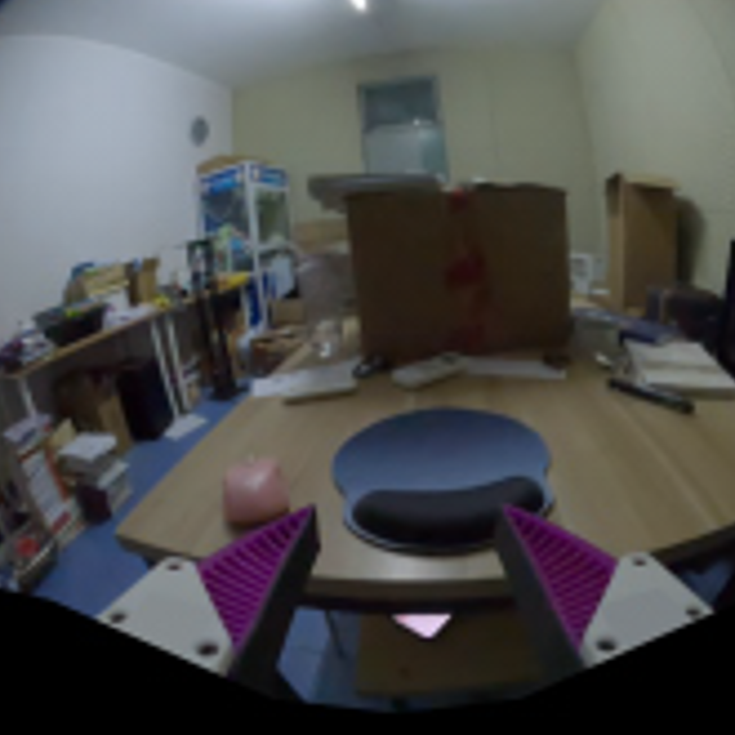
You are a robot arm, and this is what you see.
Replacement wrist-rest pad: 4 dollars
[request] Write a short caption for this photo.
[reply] Gripper facing a cluttered office desk
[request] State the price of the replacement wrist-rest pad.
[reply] 4 dollars
[request] Quick one: depth of the wooden desk at pixel column 567, row 434 (inches)? No need to be exact. Format: JSON
[reply] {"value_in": 16}
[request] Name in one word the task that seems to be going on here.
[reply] Grasping
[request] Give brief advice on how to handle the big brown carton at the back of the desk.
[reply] Support it from both sides
